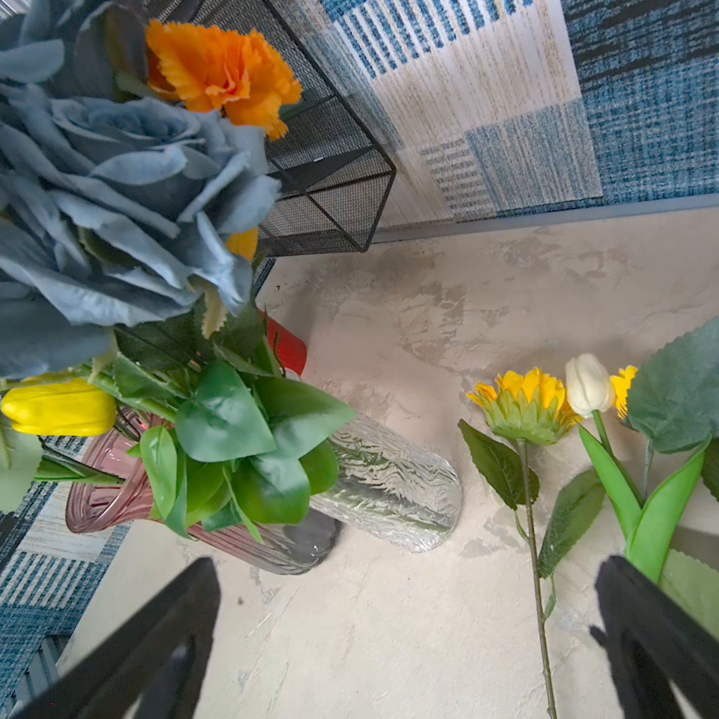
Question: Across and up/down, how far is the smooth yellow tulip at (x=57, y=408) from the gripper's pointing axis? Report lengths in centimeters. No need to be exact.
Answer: left 17, then down 2

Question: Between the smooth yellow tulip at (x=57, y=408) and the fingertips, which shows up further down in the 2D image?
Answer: the fingertips

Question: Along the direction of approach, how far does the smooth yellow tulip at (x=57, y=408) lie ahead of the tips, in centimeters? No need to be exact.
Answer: 10

